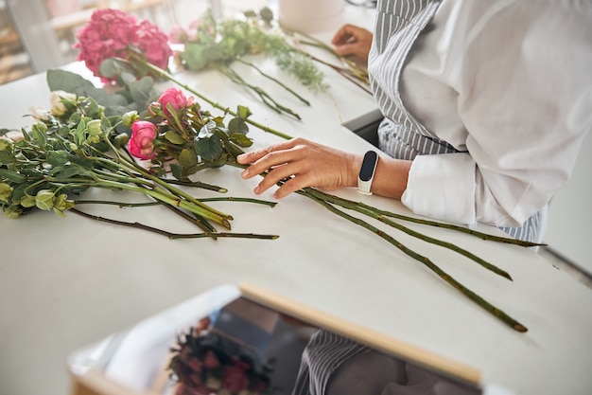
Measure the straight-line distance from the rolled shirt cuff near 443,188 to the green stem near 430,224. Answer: Somewhere around 5.1 cm.
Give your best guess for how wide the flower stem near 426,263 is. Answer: It's about 0.8 cm across.
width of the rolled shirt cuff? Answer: About 9.6 cm across.
